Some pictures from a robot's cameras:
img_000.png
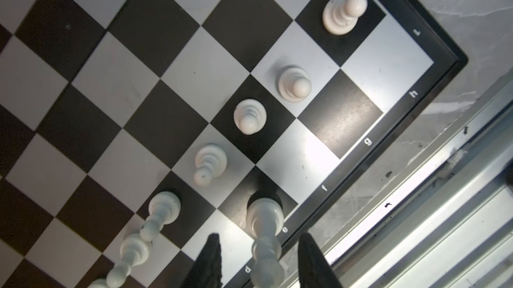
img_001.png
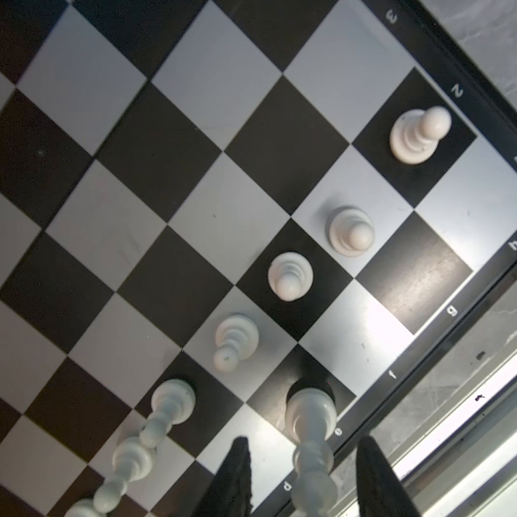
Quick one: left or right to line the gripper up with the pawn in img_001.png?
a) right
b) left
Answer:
a
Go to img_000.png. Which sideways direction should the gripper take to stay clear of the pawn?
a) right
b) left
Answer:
b
